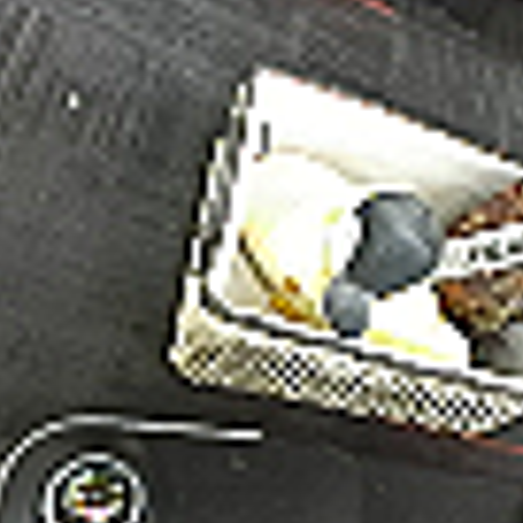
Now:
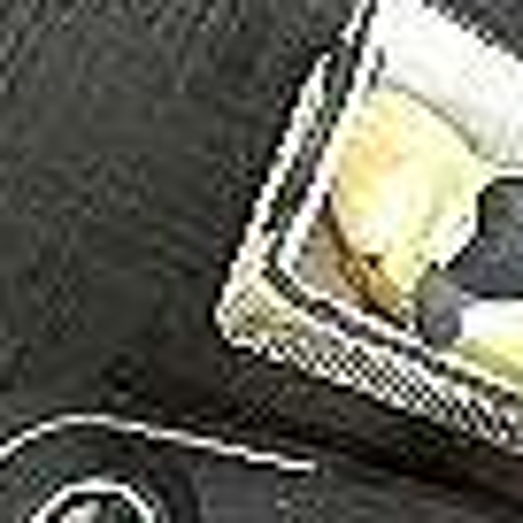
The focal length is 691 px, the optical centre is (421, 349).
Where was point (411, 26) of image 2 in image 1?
[287, 101]
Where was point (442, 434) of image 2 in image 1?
[384, 429]
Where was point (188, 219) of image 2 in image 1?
[134, 287]
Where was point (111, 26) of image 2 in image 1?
[45, 145]
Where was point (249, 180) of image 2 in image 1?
[181, 247]
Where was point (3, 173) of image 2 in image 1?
out of view
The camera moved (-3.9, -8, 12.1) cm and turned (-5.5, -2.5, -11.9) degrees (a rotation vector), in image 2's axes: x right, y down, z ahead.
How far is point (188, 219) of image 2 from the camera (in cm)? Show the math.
Match in image 1: (134, 287)
Lens distortion: small
With the camera's turn undone = (134, 287) rotated by (5.5, 2.5, 11.9) degrees = (190, 166)
Parallax in y = 166 − 219 = -53 px
Pixels from centre = 166 − 349 = -183 px
Depth = (focal length × move down − pixels from centre × move ahead) ÷ parallax = (691 × (-8) − (-183) × 12.1) ÷ (-53) = (-5528 − (-2214.3)) ÷ (-53) = -3313.7 ÷ (-53) = 62.5 cm
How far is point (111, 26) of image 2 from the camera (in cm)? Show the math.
Match in image 1: (45, 145)
Lens distortion: small
With the camera's turn undone = (45, 145) rotated by (5.5, 2.5, 11.9) degrees = (127, 4)
Parallax in y = 4 − 26 = -22 px
Pixels from centre = 4 − 349 = -345 px
Depth = (focal length × move down − pixels from centre × move ahead) ÷ parallax = (691 × (-8) − (-345) × 12.1) ÷ (-22) = (-5528 − (-4174.5)) ÷ (-22) = -1353.5 ÷ (-22) = 61.5 cm
